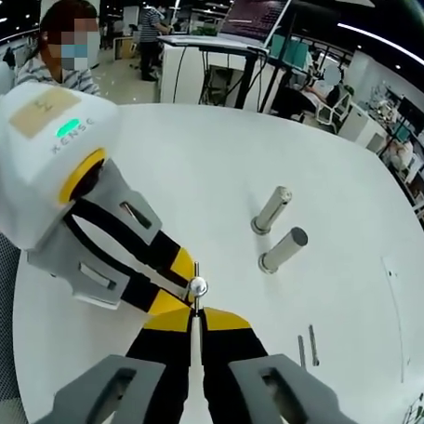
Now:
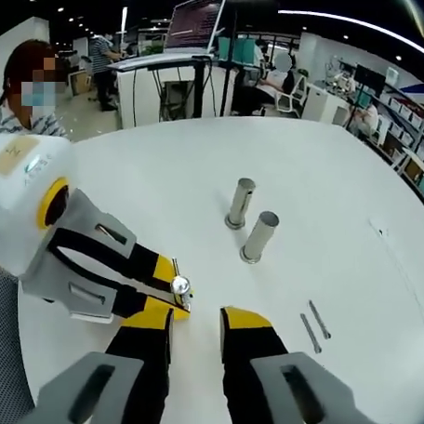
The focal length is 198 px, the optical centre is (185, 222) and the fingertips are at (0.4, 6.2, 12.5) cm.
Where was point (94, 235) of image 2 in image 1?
[117, 213]
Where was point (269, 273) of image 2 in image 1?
[281, 289]
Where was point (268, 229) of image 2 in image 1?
[295, 246]
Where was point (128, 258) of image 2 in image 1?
[149, 244]
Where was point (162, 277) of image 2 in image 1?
[179, 271]
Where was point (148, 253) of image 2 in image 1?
[170, 243]
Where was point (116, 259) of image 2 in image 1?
[136, 244]
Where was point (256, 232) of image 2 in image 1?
[282, 245]
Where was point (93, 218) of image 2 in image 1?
[120, 194]
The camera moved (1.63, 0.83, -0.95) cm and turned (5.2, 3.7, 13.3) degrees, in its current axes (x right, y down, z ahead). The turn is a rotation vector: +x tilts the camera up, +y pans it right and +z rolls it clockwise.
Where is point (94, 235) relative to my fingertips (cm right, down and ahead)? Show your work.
Match in image 1: (117, 213)
Lens distortion: small
Without the rotation = (117, 213) rotated by (-5.2, -3.7, -13.3) degrees = (104, 249)
Disparity in y = 249 - 235 = 14 px
Pixels from centre = 249 - 222 = 27 px
Depth = (focal length · move down - pixels from centre · move ahead) / disparity = (198 · 0.83 - 27 · (-0.95)) / 14 = (164.34 - (-25.65)) / 14 = 189.99 / 14 = 13.6 cm
Right of the camera ≈ -6.8 cm
Down from the camera ≈ 1.0 cm
Offset = (right, down, depth) - fingertips = (-6.8, 1.0, 13.6) - (0.4, 6.2, 12.5) = (-7.2, -5.2, 1.1) cm
Would closing now pinch that exact spot? no
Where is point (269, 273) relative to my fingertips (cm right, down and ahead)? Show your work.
Match in image 1: (281, 289)
Lens distortion: too large to triangulate
Estimated depth ≈ 20.0 cm
Right of the camera ≈ 9.2 cm
Down from the camera ≈ 5.7 cm
Offset = (right, down, depth) - fingertips = (9.2, 5.7, 20.0) - (0.4, 6.2, 12.5) = (8.8, -0.5, 7.5) cm
Would closing now pinch that exact spot? no
